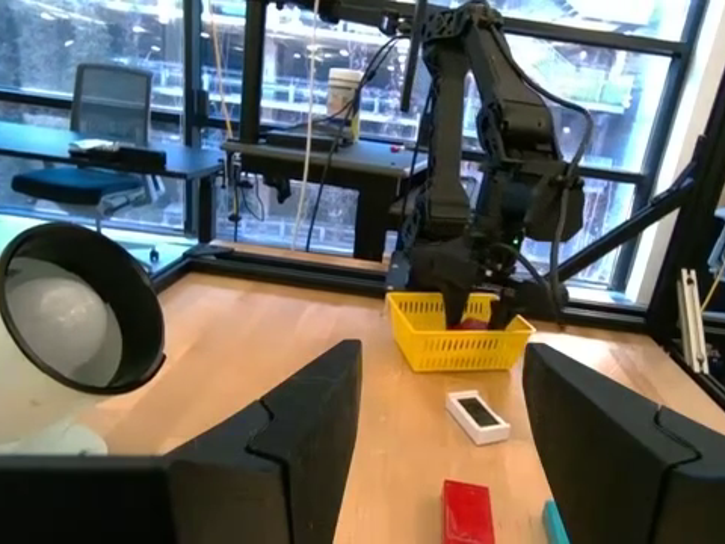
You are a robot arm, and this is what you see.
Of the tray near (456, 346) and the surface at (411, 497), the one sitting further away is the tray near (456, 346).
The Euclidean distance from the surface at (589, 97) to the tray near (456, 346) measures 3.329 m.
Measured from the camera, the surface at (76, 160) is 1.918 m away.
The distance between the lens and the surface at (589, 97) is 3.236 m.
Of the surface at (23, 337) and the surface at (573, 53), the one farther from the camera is the surface at (573, 53).
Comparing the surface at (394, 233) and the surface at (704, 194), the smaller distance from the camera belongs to the surface at (704, 194).
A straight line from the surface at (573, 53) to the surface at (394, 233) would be 2.801 m long.
